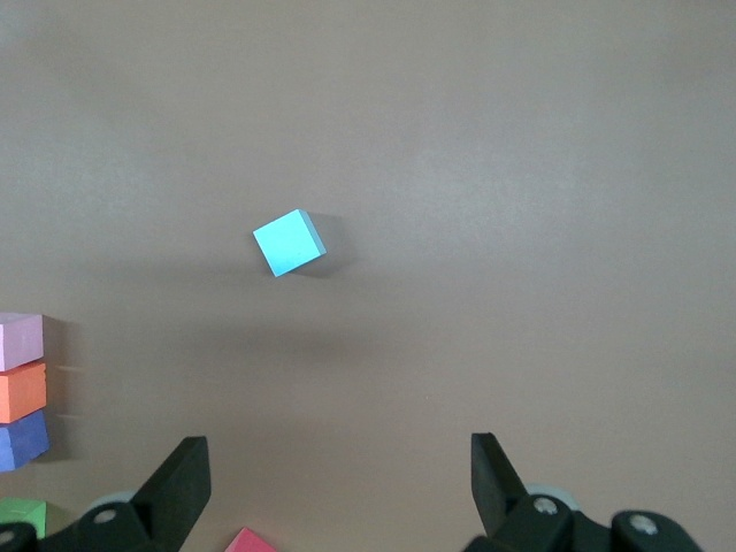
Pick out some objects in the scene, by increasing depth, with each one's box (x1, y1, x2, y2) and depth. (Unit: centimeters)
1. cyan cube: [253, 209, 327, 277], 50.8 cm
2. pink cube: [0, 313, 44, 371], 56.6 cm
3. blue cube: [0, 409, 49, 473], 57.8 cm

